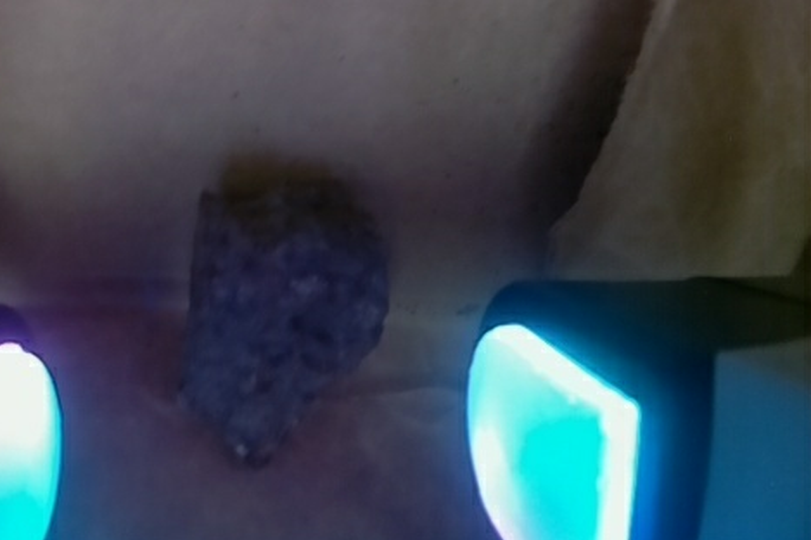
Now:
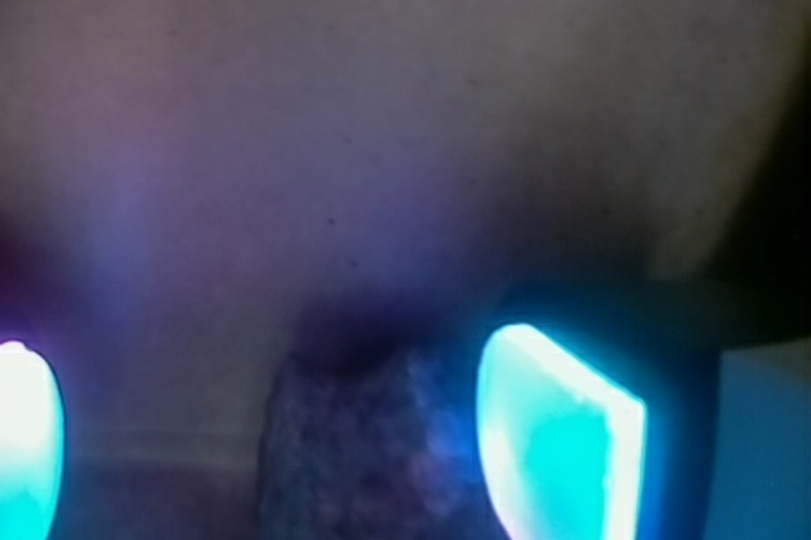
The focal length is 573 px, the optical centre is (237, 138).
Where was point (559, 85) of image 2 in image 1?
out of view
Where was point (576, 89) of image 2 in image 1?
out of view
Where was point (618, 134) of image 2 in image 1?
[453, 14]
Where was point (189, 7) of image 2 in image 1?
out of view
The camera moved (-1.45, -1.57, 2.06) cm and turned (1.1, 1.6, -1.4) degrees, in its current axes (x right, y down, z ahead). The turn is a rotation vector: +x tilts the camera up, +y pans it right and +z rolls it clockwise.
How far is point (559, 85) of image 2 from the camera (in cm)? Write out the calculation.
Same point in image 1: out of view, so can't triangulate
Depth by eye ~ 6.3 cm
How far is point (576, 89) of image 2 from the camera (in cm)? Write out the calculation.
Same point in image 1: out of view, so can't triangulate
Depth by eye ~ 6.4 cm
